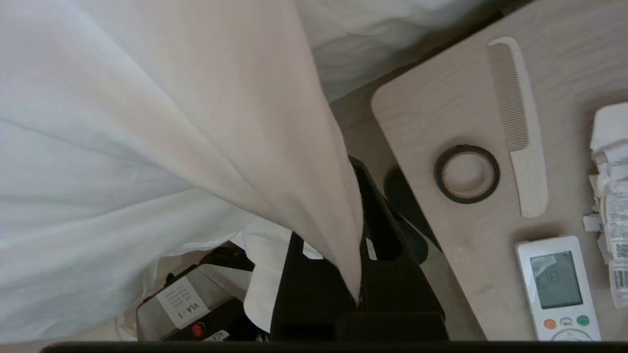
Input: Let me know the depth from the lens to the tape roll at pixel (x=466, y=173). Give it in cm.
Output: 32.5 centimeters
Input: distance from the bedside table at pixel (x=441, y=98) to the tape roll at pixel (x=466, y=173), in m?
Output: 0.081 meters
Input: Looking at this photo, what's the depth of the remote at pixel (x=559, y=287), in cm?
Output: 33.2 centimeters
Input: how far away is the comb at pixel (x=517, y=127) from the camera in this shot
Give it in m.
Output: 0.312 meters
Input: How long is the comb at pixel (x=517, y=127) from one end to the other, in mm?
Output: 181 millimeters
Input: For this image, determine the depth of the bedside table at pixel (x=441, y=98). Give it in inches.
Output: 12.5 inches
